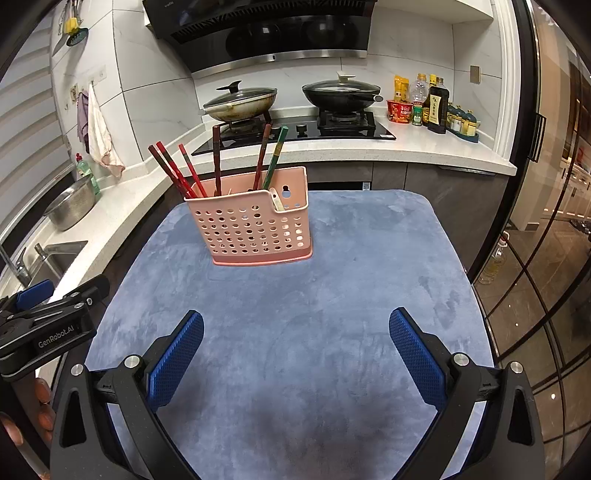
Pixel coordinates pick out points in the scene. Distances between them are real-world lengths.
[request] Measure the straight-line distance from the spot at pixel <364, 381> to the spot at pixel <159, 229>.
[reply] 55.6 centimeters
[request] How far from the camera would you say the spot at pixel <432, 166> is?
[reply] 64.7 centimeters
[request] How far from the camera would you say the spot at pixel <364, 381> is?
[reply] 23.3 centimeters
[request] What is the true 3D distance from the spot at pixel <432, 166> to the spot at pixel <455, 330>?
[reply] 59.2 centimeters
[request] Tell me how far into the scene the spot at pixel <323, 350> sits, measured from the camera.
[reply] 27.2 centimeters
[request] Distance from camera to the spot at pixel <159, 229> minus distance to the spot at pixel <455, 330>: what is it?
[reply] 26.2 centimeters
